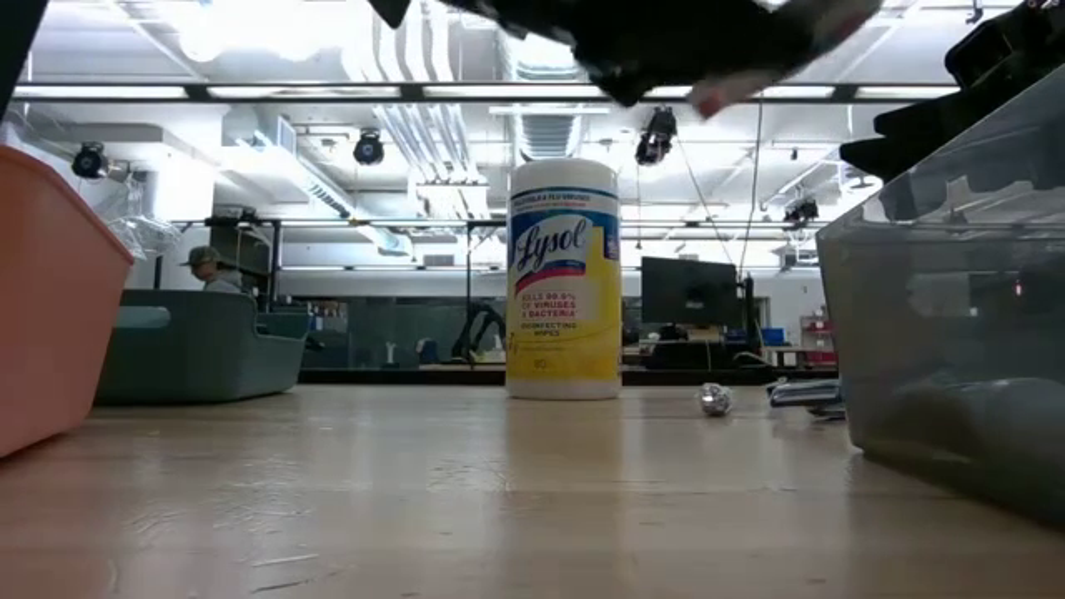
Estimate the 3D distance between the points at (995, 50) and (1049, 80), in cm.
6.8
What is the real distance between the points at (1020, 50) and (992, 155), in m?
0.085
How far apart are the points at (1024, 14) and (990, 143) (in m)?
0.106
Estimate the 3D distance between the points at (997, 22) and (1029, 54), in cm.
2.9
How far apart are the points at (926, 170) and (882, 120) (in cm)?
8.1
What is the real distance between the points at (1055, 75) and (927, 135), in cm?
9.6
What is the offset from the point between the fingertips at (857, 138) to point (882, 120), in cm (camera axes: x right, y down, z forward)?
0.2, -0.5, -2.4
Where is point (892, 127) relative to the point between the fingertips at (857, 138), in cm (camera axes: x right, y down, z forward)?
0.6, 0.0, -2.6
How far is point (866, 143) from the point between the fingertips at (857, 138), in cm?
2.8
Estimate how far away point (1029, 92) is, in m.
0.313
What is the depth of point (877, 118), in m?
0.346
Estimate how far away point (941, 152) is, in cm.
39.6
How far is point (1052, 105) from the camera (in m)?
0.310
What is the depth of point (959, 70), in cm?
39.5
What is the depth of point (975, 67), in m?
0.382
